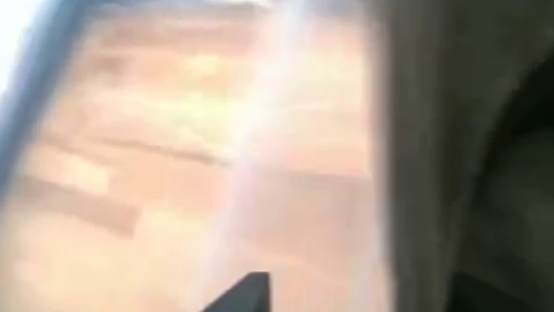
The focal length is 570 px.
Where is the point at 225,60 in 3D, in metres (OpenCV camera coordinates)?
(-0.040, -0.075, 0.463)

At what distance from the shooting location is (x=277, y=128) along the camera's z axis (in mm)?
397

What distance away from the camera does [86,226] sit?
1.558ft

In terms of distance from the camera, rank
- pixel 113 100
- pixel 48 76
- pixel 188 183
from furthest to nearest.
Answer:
1. pixel 48 76
2. pixel 113 100
3. pixel 188 183

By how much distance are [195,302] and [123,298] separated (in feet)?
0.234

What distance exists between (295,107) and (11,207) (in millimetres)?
325

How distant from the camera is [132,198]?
0.456 meters

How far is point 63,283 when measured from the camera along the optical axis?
1.508ft

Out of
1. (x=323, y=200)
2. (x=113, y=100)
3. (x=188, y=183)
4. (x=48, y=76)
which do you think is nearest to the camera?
(x=323, y=200)

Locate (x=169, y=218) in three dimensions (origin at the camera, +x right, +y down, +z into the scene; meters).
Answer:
(-0.079, 0.047, 0.421)

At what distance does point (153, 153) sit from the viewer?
0.466 metres

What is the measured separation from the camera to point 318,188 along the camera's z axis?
0.354 metres

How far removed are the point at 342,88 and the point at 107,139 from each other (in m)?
0.235

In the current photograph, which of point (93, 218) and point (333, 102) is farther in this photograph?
point (93, 218)

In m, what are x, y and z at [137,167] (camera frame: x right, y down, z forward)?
(-0.112, 0.010, 0.470)

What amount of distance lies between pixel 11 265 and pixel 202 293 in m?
0.240

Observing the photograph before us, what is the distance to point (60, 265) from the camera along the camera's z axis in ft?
1.552

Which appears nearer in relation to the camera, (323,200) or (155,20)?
(323,200)

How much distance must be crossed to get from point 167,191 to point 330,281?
169 millimetres

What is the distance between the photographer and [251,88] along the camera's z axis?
431 mm

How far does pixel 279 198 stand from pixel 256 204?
18 mm

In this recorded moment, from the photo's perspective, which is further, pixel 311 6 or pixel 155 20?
pixel 155 20

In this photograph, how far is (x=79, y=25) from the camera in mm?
639
